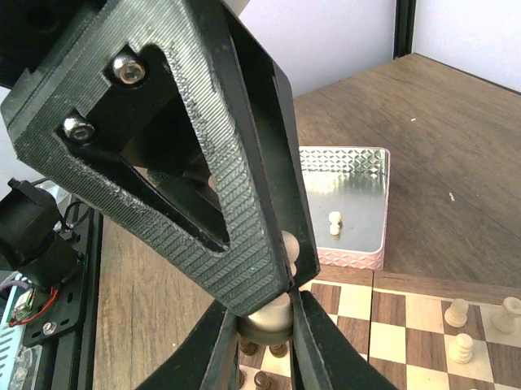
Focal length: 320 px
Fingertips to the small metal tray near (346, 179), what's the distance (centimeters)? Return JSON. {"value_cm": 38.6}
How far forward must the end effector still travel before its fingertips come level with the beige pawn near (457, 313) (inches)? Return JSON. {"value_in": 4.8}
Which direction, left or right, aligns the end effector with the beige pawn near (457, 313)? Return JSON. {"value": "right"}
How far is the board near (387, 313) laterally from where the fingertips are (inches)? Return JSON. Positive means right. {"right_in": 4.5}
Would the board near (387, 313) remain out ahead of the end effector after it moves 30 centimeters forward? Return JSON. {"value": false}
